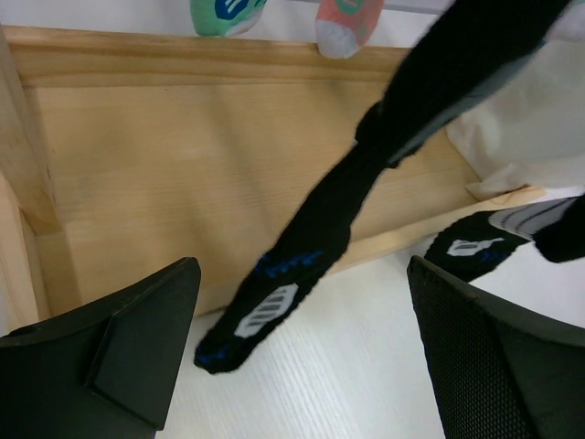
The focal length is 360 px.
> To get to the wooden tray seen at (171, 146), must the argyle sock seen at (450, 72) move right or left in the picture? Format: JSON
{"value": "left"}
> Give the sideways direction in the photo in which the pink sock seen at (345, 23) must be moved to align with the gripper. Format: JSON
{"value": "left"}
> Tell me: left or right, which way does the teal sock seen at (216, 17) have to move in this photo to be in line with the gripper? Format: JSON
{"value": "right"}
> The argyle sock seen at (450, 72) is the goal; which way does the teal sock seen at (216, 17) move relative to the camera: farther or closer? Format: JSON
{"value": "closer"}
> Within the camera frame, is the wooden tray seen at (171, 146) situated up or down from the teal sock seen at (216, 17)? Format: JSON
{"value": "down"}
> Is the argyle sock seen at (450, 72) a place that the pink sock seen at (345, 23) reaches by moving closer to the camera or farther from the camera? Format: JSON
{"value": "closer"}
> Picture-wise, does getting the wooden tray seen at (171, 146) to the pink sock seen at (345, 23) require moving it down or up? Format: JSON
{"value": "up"}
